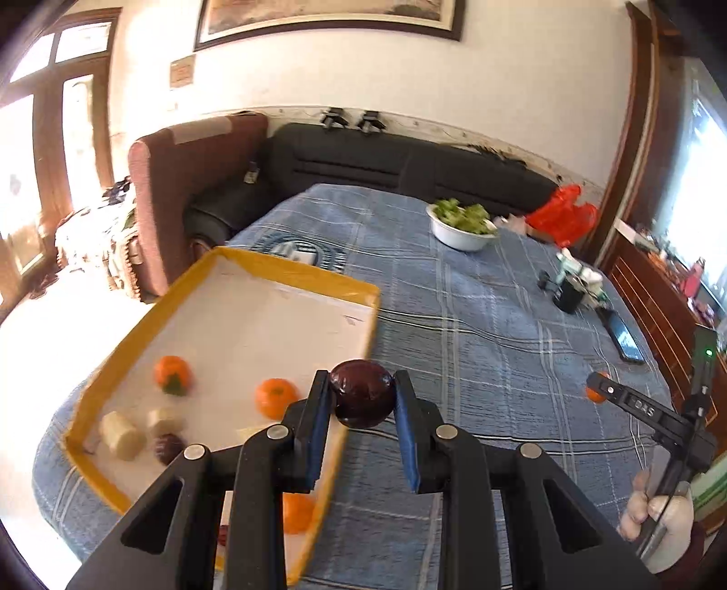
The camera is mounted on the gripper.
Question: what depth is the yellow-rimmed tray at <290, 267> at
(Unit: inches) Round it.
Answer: About 13 inches.

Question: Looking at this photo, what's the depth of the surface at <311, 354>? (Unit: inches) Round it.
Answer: Approximately 11 inches.

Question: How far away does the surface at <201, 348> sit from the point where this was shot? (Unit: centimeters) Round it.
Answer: Somewhere near 26 centimeters.

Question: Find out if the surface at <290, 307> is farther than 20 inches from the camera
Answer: No.

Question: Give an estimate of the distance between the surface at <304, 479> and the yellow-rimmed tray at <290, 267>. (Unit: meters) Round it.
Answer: 0.30 meters

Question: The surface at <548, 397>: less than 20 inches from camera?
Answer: Yes.

